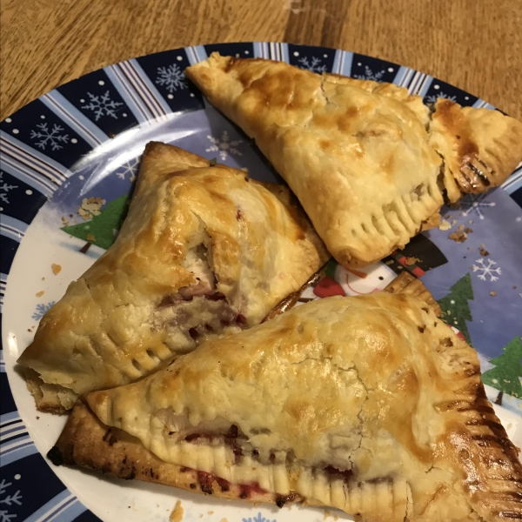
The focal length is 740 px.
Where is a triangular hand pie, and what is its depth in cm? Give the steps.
Pixel: (172, 276)
Endpoints: (29, 385), (287, 190)
Size in the image = sqrt((287 - 29)^2 + (385 - 190)^2) = 323 px
Real size ≈ 13.5 cm
Distance = focal length * real size / size in the image = 740 * 13.5 / 323 = 30.9 cm
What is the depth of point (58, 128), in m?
0.374
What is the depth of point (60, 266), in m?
0.340
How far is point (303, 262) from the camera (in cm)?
34.5
